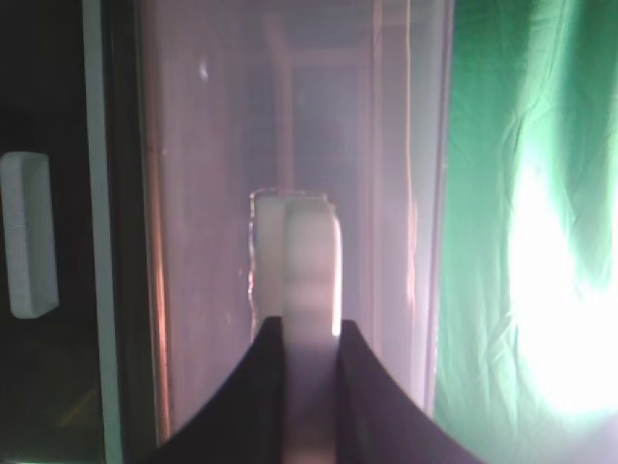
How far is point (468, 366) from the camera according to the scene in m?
0.524

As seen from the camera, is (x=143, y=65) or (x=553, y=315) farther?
(x=553, y=315)

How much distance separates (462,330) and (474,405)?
0.286 ft

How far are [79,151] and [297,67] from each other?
14.6cm

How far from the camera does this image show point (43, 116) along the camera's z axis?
0.296 m

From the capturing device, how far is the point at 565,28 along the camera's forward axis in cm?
47.9

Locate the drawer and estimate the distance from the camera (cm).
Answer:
[291, 145], 30.6 cm

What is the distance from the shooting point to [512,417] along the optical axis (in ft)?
1.729

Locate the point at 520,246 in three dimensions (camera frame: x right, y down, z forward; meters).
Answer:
(0.223, 0.033, 0.506)

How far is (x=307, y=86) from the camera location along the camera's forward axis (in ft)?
1.001

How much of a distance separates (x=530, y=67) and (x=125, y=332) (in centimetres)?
44.7

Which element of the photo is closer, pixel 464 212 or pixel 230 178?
pixel 230 178

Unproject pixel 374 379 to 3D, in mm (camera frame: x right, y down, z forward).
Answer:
(12, 30, 87)

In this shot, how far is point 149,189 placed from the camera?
298 millimetres

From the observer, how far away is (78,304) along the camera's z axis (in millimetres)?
300

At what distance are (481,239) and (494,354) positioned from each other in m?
0.128

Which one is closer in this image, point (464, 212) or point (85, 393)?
point (85, 393)

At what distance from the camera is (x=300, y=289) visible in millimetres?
102
